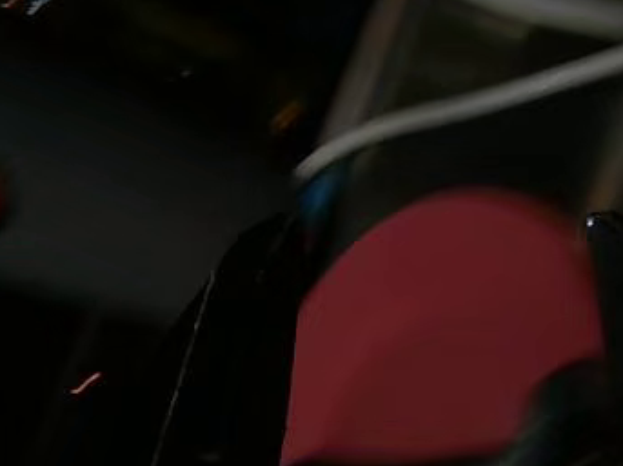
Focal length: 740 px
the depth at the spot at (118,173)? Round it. 36 cm from the camera.
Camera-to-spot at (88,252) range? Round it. I'd estimate 35 cm.
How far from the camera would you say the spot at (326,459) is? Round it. Around 29 cm.
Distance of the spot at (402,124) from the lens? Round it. The spot at (402,124) sits about 40 cm away.
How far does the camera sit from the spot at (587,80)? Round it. 35 cm or so.
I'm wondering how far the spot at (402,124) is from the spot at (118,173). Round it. About 15 cm, straight-line.
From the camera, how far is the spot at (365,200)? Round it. Approximately 41 cm.
